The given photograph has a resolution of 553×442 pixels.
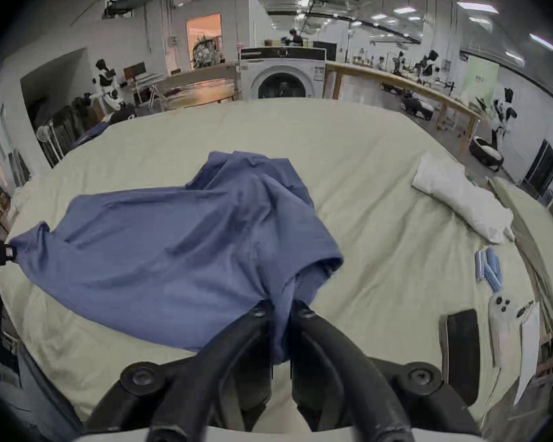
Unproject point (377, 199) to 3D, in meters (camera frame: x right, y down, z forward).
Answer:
(0.186, -0.040, 0.314)

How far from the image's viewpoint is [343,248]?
10.03 inches

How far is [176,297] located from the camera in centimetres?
16.1

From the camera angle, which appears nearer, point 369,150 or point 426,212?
point 426,212

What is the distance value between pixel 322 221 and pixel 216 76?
154.8cm

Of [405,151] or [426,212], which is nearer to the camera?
[426,212]

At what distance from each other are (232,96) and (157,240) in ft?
5.31

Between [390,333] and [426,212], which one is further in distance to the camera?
[426,212]

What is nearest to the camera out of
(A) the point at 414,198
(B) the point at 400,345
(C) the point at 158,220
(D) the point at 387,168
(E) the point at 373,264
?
(B) the point at 400,345

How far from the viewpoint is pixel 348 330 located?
0.18m

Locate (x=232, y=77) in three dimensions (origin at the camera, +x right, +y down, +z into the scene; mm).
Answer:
(-369, -1175, 1224)

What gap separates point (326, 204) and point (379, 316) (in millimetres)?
192

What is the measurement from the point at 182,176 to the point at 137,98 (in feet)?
18.66

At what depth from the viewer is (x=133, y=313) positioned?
0.14 meters

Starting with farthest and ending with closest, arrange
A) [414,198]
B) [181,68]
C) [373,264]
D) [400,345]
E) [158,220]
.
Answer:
[181,68]
[414,198]
[158,220]
[373,264]
[400,345]

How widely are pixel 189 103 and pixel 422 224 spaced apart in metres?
1.79

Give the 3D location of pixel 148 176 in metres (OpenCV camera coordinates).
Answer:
(-0.312, -0.107, 0.382)

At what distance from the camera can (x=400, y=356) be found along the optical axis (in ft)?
0.50

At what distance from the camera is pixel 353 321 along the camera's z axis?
19.0 centimetres

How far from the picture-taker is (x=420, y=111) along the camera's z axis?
8.461ft

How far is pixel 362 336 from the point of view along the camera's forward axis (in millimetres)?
178

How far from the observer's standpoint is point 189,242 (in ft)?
0.78

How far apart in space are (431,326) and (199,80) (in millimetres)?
1833
